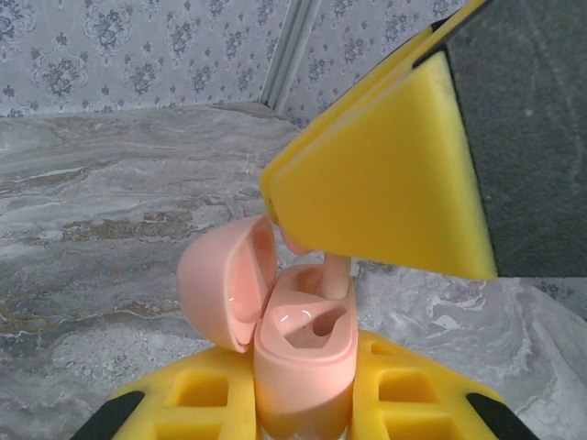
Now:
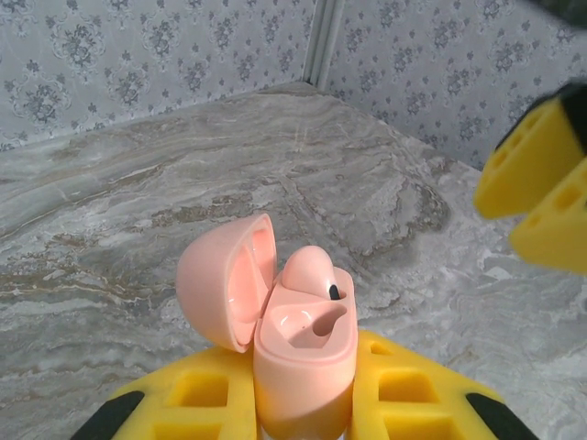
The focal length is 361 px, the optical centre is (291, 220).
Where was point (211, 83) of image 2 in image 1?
[160, 89]
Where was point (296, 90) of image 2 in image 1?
[253, 110]
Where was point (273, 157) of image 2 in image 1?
[221, 175]
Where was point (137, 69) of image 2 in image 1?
[73, 57]
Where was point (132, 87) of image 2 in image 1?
[65, 76]
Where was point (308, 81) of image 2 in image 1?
[266, 103]
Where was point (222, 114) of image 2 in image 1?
[169, 122]
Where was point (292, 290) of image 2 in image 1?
moved
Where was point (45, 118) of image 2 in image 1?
out of view
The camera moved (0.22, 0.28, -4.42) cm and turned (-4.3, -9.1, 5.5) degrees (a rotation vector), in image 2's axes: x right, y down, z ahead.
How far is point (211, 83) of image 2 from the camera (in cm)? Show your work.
Same point in image 1: (160, 89)
Lens distortion: small
With the camera's turn undone = (160, 89) rotated by (4.3, 9.1, -5.5) degrees = (206, 75)
Disparity in y = 75 - 83 = -8 px, too small to triangulate
Depth by eye ≈ 62.7 cm
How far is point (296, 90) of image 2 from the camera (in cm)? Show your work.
Same point in image 1: (253, 110)
Lens distortion: small
With the camera's turn undone = (253, 110) rotated by (4.3, 9.1, -5.5) degrees = (298, 82)
Disparity in y = 82 - 90 = -8 px, too small to triangulate
Depth by eye ≈ 72.0 cm
